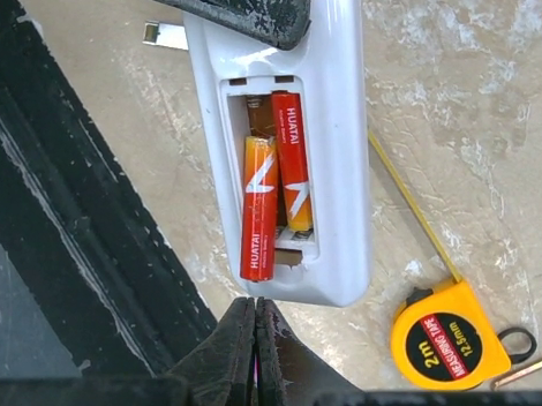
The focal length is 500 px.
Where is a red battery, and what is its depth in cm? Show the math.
Location: (261, 180)
Edges: (257, 281), (262, 139)
Span in the image = √((262 - 257)² + (281 - 139)²) = 142 px
Physical span ≈ 4.2 cm
Depth = focal length · physical span / span in the image = 500 · 4.2 / 142 = 14.8 cm
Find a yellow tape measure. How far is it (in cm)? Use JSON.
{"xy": [451, 355], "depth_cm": 27.2}
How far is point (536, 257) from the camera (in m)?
0.274
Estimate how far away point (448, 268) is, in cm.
28.5
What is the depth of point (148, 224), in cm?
32.5
